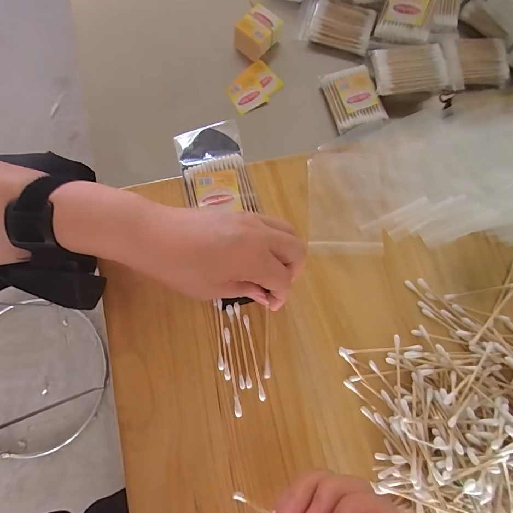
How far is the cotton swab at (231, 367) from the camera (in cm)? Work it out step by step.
Endpoints: (225, 327), (238, 417)
Actual span ≈ 7.9 cm
Span in pixels = √((238 − 225)² + (417 − 327)²) = 91 px
Focal length ≈ 330 px
Depth = focal length × actual span / span in pixels = 330 × 7.9 / 91 = 28.6 cm
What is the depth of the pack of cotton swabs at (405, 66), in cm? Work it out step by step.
Endpoints: (374, 73), (446, 67)
Actual span ≈ 8.3 cm
Span in pixels = √((446 − 374)² + (73 − 67)²) = 72 px
Depth = focal length × actual span / span in pixels = 330 × 8.3 / 72 = 38.0 cm
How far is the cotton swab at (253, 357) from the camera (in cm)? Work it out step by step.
Endpoints: (245, 314), (263, 402)
Actual span ≈ 7.8 cm
Span in pixels = √((263 − 245)² + (402 − 314)²) = 90 px
Depth = focal length × actual span / span in pixels = 330 × 7.8 / 90 = 28.6 cm
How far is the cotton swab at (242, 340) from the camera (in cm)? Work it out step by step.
Endpoints: (235, 302), (249, 389)
Actual span ≈ 7.6 cm
Span in pixels = √((249 − 235)² + (389 − 302)²) = 88 px
Depth = focal length × actual span / span in pixels = 330 × 7.6 / 88 = 28.5 cm
